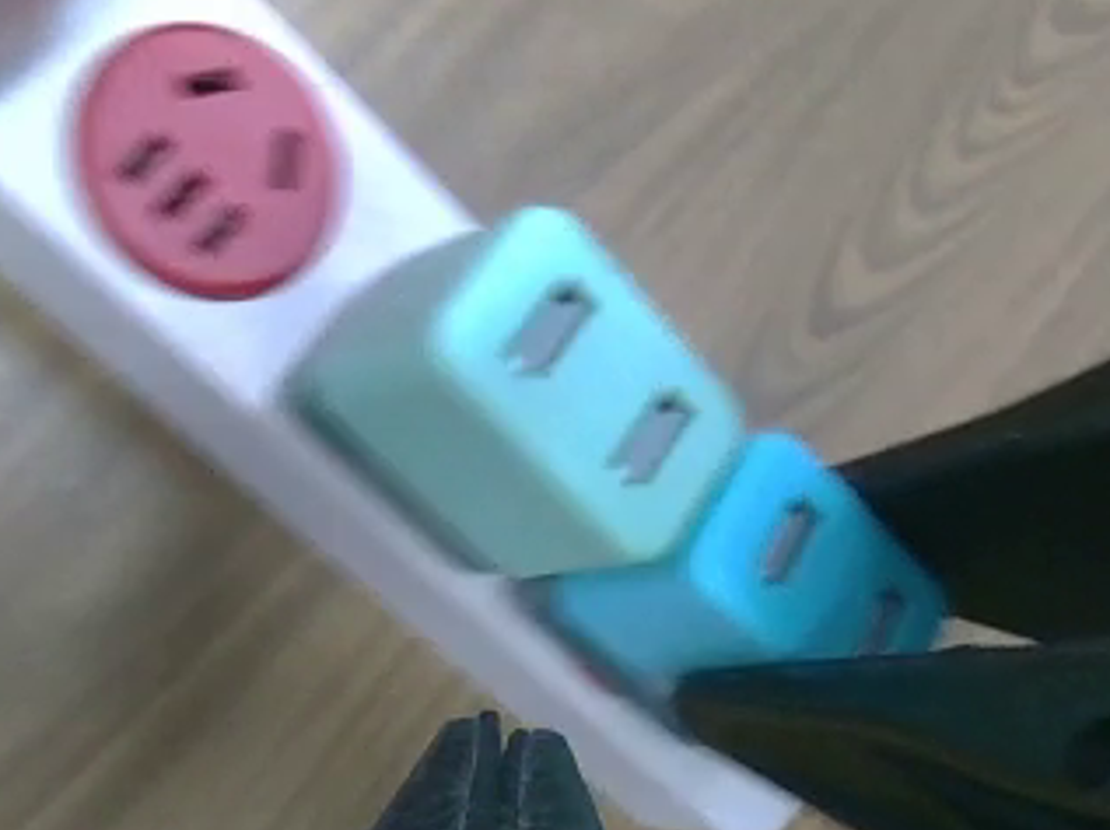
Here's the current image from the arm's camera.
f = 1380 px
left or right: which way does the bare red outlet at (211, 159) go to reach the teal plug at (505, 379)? Right
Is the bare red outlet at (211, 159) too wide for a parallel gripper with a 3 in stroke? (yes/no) No
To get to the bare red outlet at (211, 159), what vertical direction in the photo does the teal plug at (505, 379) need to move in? Up
